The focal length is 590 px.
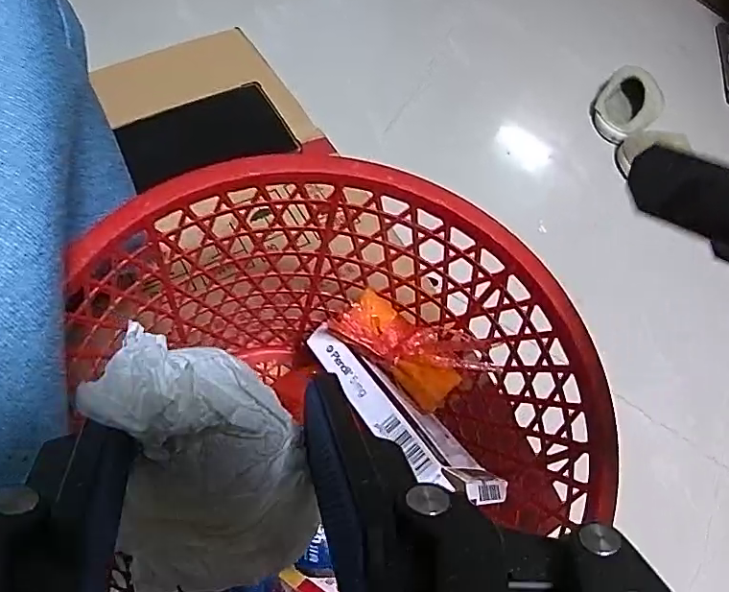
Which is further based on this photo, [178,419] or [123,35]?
[123,35]

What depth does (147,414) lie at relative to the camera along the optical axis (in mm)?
95

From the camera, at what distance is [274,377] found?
0.34 meters

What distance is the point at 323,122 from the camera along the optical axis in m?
1.01

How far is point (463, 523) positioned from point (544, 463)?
192 millimetres

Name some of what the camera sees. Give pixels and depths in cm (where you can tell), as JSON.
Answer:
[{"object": "white barcoded carton", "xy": [397, 421], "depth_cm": 26.6}, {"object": "red mesh basket", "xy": [579, 349]}, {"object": "crumpled grey-white paper wad", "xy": [205, 469], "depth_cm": 10.5}, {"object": "orange wrapper", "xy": [392, 344], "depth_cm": 28.9}]

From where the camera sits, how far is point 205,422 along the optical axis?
10.1cm

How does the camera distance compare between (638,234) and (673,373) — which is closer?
(673,373)

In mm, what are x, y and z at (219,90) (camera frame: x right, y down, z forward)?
(-108, -158, 423)

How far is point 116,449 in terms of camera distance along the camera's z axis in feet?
0.31

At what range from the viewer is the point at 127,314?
249 millimetres

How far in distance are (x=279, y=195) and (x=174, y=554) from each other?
7.16 inches

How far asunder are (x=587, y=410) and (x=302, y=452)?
16.4 cm

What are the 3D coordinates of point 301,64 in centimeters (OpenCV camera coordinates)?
(-10.8, -44.3, 107.1)

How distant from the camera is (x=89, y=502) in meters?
0.08

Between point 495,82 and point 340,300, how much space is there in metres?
1.00

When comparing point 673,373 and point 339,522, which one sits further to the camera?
point 673,373

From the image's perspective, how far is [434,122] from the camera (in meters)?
1.07
